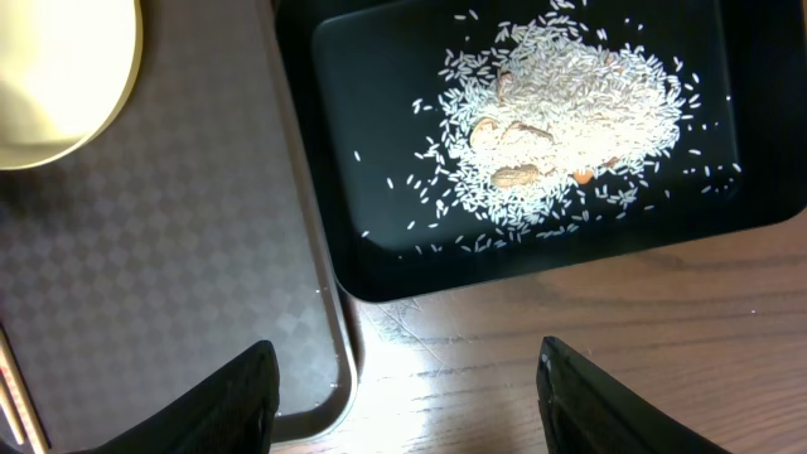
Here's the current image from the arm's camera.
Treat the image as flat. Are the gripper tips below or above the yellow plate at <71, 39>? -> below
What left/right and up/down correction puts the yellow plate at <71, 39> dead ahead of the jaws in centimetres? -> 21.6 cm left / 7.1 cm up
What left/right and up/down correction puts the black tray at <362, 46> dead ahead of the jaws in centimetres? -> 2.5 cm left / 6.7 cm up
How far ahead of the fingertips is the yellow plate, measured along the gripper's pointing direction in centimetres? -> 21.8 cm
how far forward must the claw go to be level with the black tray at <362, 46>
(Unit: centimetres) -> 21.0 cm
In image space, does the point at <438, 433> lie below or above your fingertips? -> below
